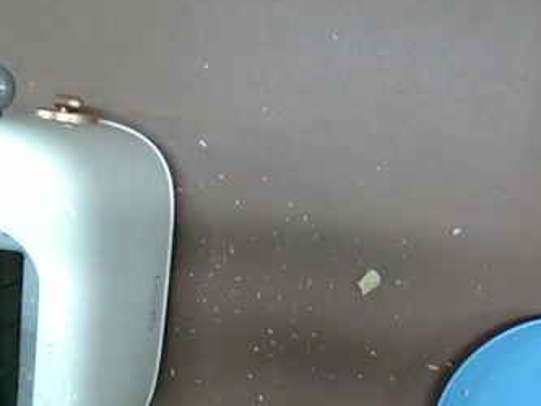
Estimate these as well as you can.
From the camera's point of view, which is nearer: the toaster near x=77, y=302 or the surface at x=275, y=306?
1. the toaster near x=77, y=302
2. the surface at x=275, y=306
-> 1
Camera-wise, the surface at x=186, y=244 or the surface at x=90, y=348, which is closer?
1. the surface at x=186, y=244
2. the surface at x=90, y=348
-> 2
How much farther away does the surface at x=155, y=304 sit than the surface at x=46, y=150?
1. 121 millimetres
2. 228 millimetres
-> 1
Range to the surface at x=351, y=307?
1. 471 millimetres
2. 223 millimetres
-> 1
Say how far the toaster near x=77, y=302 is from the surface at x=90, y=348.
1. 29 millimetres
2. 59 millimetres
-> 1
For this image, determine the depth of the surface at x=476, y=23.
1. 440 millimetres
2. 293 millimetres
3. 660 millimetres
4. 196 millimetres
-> 1
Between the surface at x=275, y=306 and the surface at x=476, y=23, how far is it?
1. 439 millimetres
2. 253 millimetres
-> 2
